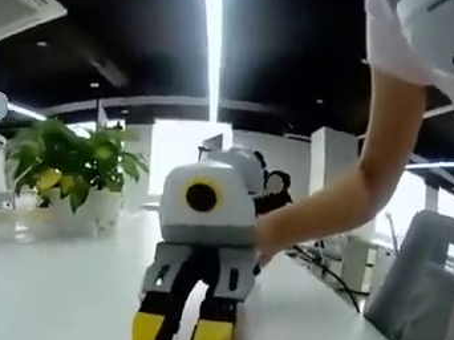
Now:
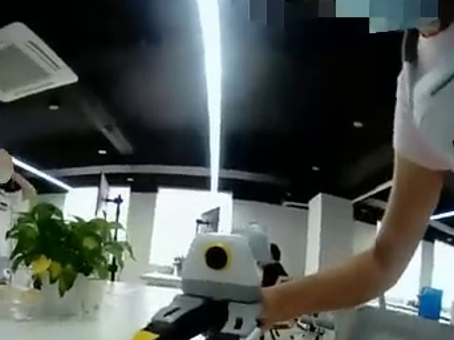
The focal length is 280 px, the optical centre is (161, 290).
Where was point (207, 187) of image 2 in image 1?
[206, 118]
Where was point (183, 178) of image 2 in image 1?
[181, 108]
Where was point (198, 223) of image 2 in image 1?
[200, 150]
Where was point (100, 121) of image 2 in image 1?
[91, 55]
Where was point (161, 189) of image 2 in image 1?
[157, 120]
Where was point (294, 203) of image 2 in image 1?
[295, 136]
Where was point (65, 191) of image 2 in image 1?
hidden
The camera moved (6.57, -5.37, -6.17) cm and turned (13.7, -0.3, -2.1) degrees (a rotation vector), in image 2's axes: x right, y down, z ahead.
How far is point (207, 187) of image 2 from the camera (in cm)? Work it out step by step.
Match in image 1: (206, 118)
Lens distortion: too large to triangulate
Estimated depth ~ 557.9 cm
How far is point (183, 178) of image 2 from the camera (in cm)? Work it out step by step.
Match in image 1: (181, 108)
Lens distortion: too large to triangulate
Estimated depth ~ 559.1 cm
